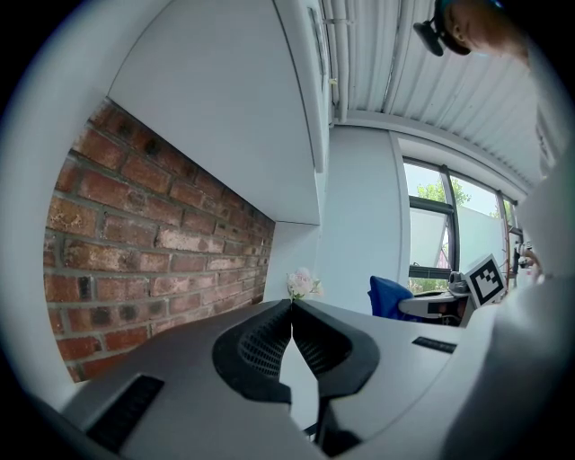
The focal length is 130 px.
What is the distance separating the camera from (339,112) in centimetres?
110.6

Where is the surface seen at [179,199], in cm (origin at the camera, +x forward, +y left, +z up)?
(28.0, 27.6, 7.8)

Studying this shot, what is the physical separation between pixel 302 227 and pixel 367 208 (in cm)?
83.2

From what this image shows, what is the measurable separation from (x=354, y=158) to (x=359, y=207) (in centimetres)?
55.9

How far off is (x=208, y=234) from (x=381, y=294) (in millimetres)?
475

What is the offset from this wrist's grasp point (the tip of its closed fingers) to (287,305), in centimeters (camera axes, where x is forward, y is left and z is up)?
(-0.9, 1.0, -0.6)

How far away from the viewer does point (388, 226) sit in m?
1.071

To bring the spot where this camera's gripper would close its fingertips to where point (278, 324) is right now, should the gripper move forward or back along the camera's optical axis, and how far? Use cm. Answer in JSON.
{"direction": "back", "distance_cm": 2.5}

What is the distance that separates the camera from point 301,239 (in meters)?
0.642

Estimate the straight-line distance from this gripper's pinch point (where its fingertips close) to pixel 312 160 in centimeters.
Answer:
20.1

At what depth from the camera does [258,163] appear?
0.788 ft

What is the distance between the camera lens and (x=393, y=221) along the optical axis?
107.0cm

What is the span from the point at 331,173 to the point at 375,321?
1.399 m

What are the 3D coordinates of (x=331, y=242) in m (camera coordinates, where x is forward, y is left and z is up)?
(1.138, -0.360, -0.094)

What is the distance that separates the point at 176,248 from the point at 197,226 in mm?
85

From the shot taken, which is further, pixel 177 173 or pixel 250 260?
pixel 250 260

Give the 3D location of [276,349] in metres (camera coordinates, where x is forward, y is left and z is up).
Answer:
(0.080, 0.010, -0.085)

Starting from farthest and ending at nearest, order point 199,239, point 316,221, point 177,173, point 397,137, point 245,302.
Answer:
point 397,137 → point 245,302 → point 316,221 → point 199,239 → point 177,173

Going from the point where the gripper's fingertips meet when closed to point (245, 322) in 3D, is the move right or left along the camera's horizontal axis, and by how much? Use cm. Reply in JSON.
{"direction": "left", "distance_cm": 3.5}

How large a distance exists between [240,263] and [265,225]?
0.285 meters

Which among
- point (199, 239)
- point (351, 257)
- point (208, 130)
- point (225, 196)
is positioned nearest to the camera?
point (208, 130)

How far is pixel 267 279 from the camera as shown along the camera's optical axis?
25.25 inches

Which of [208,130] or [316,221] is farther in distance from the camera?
[316,221]

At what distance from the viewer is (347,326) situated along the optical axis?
6.4 cm

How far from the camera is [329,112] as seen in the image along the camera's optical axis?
111.1cm

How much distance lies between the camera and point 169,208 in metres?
0.257
